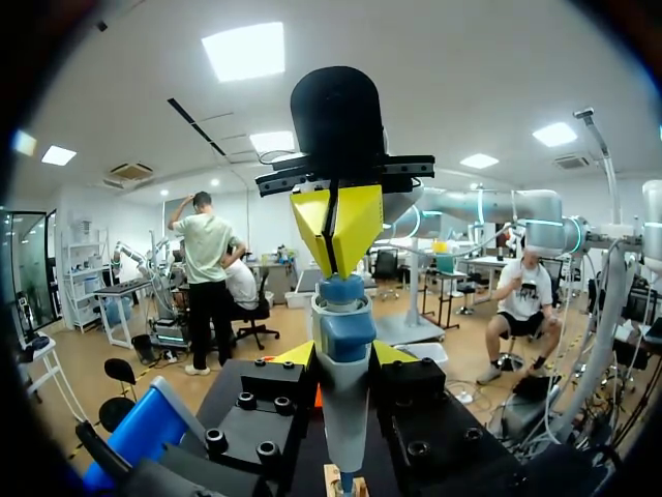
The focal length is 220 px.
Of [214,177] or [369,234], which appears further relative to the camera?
[214,177]

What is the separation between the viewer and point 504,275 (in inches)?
56.17

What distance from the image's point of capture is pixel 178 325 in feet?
6.268

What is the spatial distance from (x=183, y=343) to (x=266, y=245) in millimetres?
3454

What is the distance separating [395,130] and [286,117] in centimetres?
149.3

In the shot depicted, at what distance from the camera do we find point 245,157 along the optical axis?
3.208m

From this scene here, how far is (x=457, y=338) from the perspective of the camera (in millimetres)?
2242

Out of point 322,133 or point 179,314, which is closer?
point 322,133

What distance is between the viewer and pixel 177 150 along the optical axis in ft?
7.346

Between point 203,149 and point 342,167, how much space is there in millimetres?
3461

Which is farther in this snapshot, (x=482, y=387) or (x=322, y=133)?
(x=482, y=387)

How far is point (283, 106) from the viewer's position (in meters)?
1.887

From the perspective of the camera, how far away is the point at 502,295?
1.355 m

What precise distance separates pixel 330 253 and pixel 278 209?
534.3 centimetres

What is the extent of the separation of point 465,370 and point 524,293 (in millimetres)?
860

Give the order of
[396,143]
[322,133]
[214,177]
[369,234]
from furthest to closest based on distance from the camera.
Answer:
[214,177] → [396,143] → [322,133] → [369,234]

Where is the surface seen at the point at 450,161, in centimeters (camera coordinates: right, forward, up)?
(215.6, 363.4, 191.7)

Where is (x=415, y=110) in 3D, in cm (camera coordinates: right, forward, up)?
(86.5, 202.4, 172.2)

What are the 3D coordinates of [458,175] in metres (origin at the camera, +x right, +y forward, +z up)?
(2.708, 4.272, 1.905)

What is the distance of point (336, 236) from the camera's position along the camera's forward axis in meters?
0.075

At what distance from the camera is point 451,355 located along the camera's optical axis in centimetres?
188.1

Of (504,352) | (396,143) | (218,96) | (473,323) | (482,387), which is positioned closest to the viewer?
(482,387)

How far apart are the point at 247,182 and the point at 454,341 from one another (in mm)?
4827
